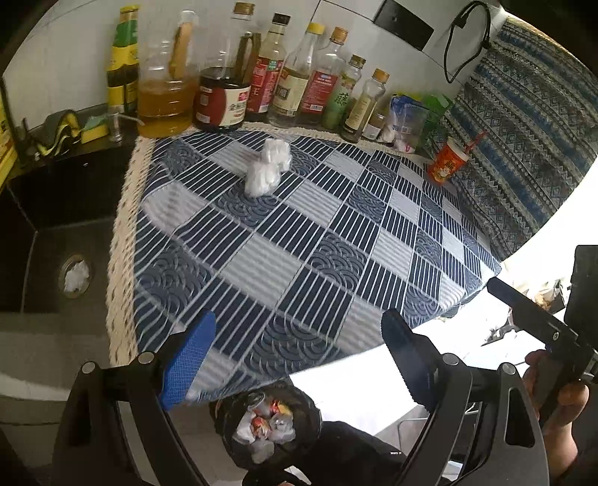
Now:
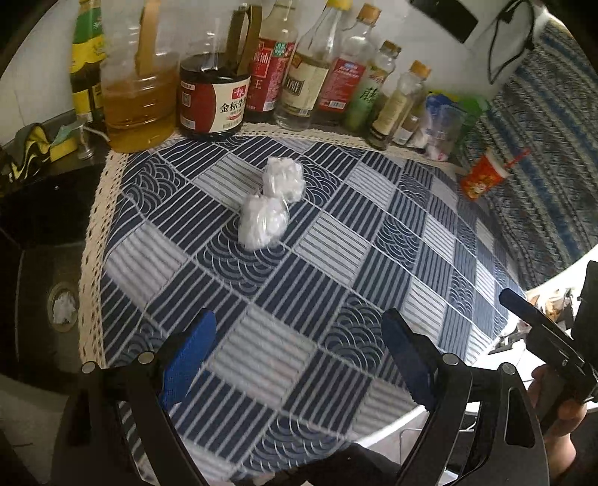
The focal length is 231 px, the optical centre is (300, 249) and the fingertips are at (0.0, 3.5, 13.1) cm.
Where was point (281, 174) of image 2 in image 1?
[275, 149]
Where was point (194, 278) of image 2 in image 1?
[211, 216]
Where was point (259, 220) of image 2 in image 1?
[260, 174]
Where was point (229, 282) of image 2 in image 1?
[238, 218]
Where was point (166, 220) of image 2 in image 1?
[189, 180]
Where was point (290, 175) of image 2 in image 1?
[282, 150]
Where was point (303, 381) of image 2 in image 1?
[294, 290]
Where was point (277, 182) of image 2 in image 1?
[272, 155]
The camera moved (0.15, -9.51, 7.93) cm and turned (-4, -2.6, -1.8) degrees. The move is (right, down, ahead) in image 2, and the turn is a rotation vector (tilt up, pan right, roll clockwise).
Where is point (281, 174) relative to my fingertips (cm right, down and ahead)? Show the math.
In image 1: (275, 149)
Lens distortion: too large to triangulate
Estimated depth ≈ 23.6 cm
Right of the camera ≈ -2.0 cm
Down from the camera ≈ -8.1 cm
Offset = (right, down, depth) − fingertips = (-2.0, -8.1, 23.6) − (0.0, 3.5, 13.1) = (-2.0, -11.6, 10.5) cm
Between the fingers? no
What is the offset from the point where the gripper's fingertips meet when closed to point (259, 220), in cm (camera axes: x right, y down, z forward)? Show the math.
In image 1: (260, 174)
Lens distortion: too large to triangulate
Estimated depth ≈ 20.7 cm
Right of the camera = (x − centre x) × depth ÷ focal length = (259 − 300) × 20.7 ÷ 231 = -3.7 cm
Down from the camera = (y − centre y) × depth ÷ focal length = (220 − 249) × 20.7 ÷ 231 = -2.6 cm
Offset = (right, down, depth) − fingertips = (-3.7, -2.6, 20.7) − (0.0, 3.5, 13.1) = (-3.7, -6.1, 7.6) cm
Between the fingers? no
